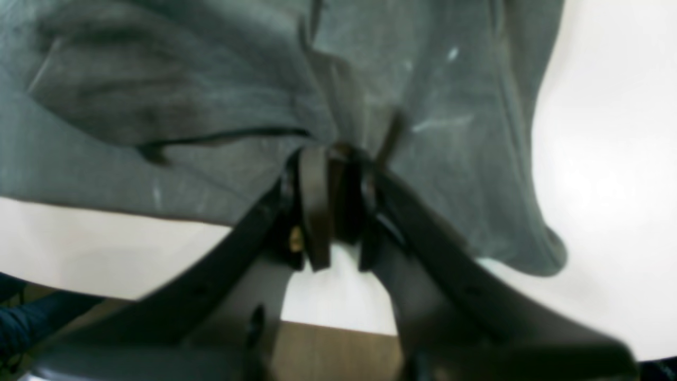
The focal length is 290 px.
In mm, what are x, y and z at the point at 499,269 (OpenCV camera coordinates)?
(61, 30, 110)

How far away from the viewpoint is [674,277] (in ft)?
0.35

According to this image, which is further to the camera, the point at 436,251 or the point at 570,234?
the point at 570,234

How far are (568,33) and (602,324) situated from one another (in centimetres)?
11.3

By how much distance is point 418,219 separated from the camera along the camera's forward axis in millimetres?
80

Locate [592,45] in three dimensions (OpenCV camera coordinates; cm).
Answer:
(8.2, -4.7, 9.3)

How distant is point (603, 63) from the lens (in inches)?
3.70

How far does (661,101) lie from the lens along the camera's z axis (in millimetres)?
94

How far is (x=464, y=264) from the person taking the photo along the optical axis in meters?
0.07

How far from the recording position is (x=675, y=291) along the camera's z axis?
10.8 centimetres

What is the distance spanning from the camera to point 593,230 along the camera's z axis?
0.11m

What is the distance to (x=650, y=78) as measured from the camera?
0.09 metres

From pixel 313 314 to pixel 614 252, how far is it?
12.5 centimetres

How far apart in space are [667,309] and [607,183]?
0.06 m

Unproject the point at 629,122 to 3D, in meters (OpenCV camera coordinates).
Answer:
(0.098, -0.023, 0.097)

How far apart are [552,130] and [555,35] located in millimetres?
31

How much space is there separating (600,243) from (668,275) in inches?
1.15

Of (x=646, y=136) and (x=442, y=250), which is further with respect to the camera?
(x=646, y=136)

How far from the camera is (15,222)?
0.504 ft

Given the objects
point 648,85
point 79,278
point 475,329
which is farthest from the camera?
point 79,278

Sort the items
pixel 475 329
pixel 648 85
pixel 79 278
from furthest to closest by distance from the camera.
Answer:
pixel 79 278, pixel 648 85, pixel 475 329

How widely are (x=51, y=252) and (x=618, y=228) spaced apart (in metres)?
0.27

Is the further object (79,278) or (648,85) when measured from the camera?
(79,278)
